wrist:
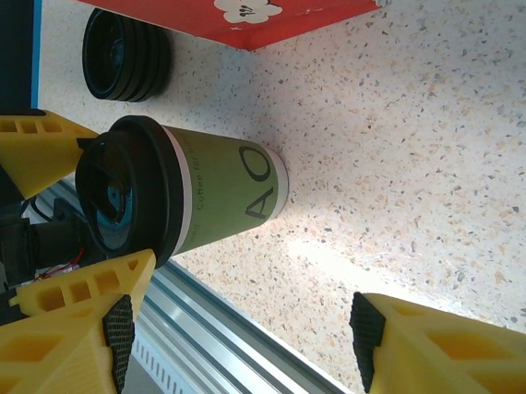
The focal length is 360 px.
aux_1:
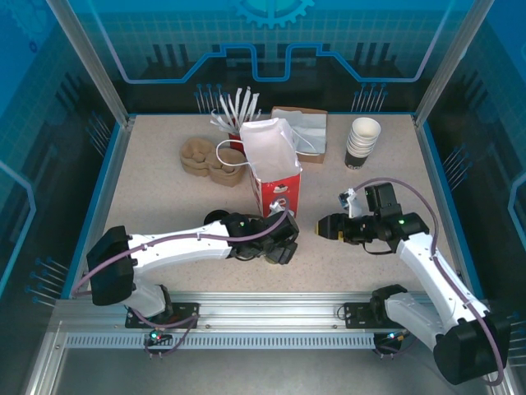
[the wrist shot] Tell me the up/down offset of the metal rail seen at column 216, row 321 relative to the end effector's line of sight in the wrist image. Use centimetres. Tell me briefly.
Nudge it 19.0 cm down.
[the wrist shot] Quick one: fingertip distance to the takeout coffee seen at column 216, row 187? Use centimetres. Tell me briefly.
I'd put it at 11.1 cm.
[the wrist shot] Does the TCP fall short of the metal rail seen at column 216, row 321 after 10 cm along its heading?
yep
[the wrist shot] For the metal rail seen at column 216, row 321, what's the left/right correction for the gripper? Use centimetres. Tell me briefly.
Probably 1.9 cm left.
